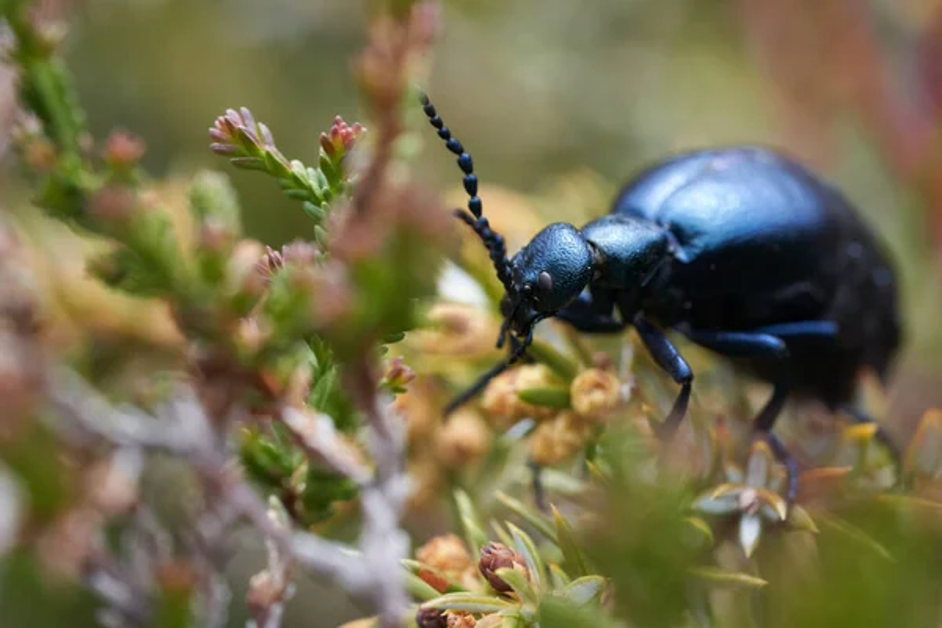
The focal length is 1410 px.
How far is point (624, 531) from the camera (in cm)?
4.1
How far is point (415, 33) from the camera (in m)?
0.042
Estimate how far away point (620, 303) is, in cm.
6.6
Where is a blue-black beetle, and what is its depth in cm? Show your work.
Pixel: (713, 278)
Opposite edges: (459, 217), (897, 311)
Apparent size = √((897 − 459)² + (311 − 217)²) = 448 px
True size ≈ 2.1 cm
Distance from the camera = focal length × true size / apparent size = 1410 × 2.1 / 448 = 6.6 cm
